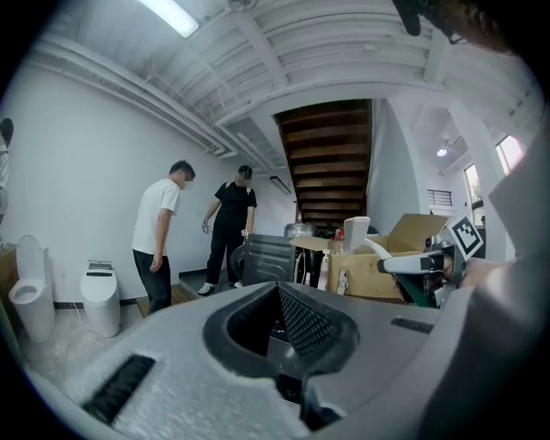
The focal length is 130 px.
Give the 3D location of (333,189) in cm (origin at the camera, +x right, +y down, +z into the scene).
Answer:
(111.5, -56.2, 227.9)

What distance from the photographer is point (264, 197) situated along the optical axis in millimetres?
4010

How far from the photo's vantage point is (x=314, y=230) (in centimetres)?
199.8

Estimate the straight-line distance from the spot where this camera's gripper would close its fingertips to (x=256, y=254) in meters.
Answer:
1.132

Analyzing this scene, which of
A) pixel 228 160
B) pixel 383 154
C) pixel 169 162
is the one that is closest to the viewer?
pixel 383 154

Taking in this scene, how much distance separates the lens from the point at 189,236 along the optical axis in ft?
6.215

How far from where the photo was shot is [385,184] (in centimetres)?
136.4

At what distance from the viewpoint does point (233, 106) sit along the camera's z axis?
1.464m

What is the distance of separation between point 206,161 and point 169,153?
693 millimetres

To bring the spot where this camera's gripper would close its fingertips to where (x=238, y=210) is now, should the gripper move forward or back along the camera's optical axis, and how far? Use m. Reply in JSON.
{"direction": "forward", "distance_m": 1.572}

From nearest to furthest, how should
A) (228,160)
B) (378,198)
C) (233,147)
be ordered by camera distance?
(378,198), (233,147), (228,160)

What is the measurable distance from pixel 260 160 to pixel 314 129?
127.6cm

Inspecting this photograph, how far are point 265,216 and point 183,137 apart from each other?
3.003 metres

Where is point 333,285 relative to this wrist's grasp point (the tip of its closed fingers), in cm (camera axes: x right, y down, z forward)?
(34.4, 34.6, 58.2)

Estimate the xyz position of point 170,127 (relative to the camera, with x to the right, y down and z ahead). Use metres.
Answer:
(-1.545, -1.370, 1.378)

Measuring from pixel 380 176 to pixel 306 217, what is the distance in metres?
1.712

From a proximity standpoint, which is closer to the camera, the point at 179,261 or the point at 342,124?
the point at 342,124

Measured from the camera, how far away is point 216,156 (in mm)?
2270

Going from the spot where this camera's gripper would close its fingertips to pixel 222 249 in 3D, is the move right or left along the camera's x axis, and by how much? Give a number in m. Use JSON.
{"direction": "left", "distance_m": 0.705}

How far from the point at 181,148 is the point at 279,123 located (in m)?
1.541

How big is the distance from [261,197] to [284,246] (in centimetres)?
295.7

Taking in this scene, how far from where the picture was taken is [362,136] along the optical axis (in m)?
1.401

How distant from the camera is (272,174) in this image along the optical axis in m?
3.183

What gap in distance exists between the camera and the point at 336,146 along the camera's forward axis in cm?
168.0

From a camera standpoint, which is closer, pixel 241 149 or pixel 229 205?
pixel 229 205

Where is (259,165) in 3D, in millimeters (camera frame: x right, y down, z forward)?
(-357, -1262, 2888)
